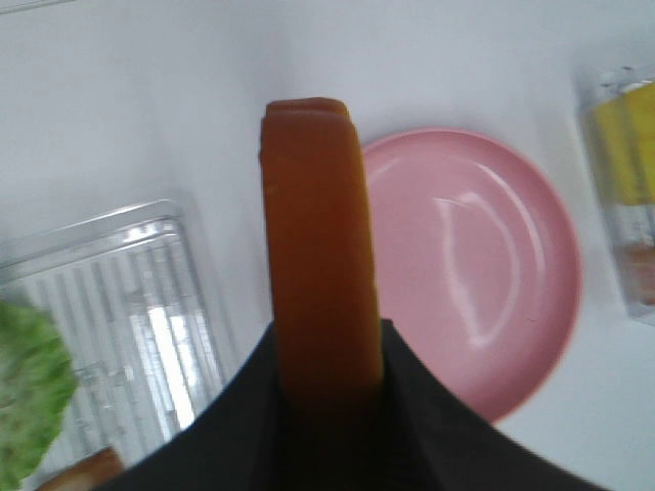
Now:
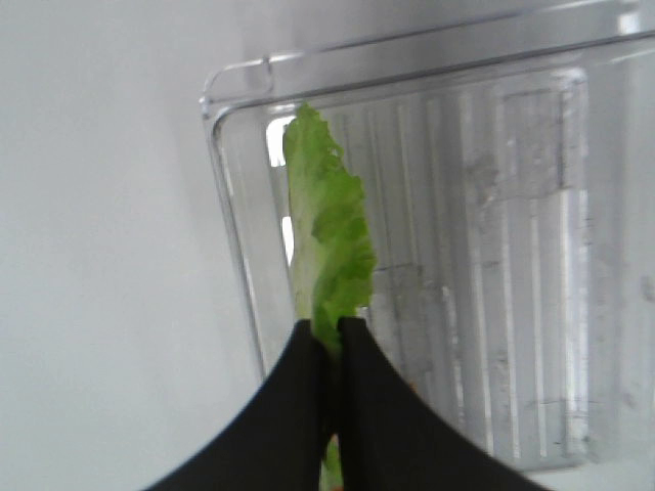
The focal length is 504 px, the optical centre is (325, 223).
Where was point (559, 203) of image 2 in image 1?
[184, 305]
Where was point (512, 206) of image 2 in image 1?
[157, 311]
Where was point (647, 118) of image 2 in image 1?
[220, 252]
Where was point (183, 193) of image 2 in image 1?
out of view
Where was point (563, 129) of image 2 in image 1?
[176, 264]
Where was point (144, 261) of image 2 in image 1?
out of view
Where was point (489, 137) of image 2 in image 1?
[135, 274]
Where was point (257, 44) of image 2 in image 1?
out of view
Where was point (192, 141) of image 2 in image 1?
out of view
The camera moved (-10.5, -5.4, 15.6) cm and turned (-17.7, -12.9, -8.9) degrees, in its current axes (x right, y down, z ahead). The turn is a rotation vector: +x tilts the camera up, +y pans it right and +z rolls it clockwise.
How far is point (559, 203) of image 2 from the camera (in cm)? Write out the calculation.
Match in image 1: (184, 305)
Lens distortion: small
With the camera's turn undone = (184, 305) rotated by (17.7, 12.9, 8.9) degrees = (303, 134)
Disparity in x = 303 − 559 = -256 px
Pixels from centre = 303 − 325 = -22 px
Depth = (focal length × move right − pixels from centre × move ahead) ÷ disparity = (504 × (-10.5) − (-22) × 15.6) ÷ (-256) = (-5292 − (-343.2)) ÷ (-256) = -4948.8 ÷ (-256) = 19.3 cm
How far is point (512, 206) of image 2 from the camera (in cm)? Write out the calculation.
Match in image 1: (157, 311)
Lens distortion: small
With the camera's turn undone = (157, 311) rotated by (17.7, 12.9, 8.9) degrees = (277, 136)
Disparity in x = 277 − 512 = -235 px
Pixels from centre = 277 − 325 = -48 px
Depth = (focal length × move right − pixels from centre × move ahead) ÷ disparity = (504 × (-10.5) − (-48) × 15.6) ÷ (-235) = (-5292 − (-748.8)) ÷ (-235) = -4543.2 ÷ (-235) = 19.3 cm
